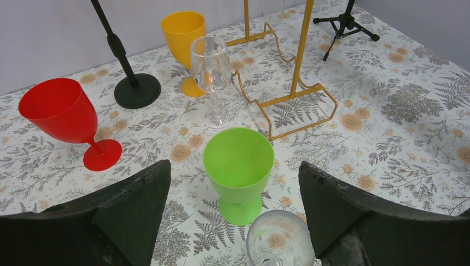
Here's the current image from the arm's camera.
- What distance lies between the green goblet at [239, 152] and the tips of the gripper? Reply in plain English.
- Distance from the claw tips to the green goblet at [239, 152] is estimated at 0.180 meters.
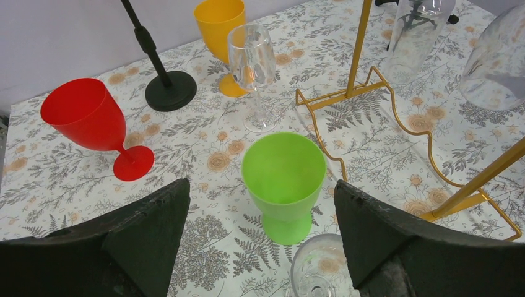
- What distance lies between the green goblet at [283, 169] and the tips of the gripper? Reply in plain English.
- Distance from the claw tips to the green goblet at [283, 169] is estimated at 0.175 meters.
